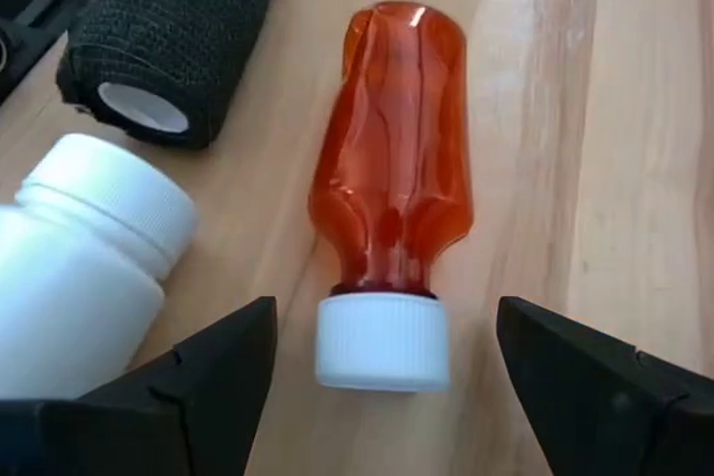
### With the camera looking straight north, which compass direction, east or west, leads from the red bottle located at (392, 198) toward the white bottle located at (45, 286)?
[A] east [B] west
[B]

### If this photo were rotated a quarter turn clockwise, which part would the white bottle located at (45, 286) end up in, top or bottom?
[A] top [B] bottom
[A]

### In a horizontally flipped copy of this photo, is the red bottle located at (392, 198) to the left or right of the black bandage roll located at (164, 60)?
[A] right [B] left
[B]

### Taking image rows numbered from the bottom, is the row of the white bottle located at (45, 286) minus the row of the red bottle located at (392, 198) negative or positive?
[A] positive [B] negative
[B]

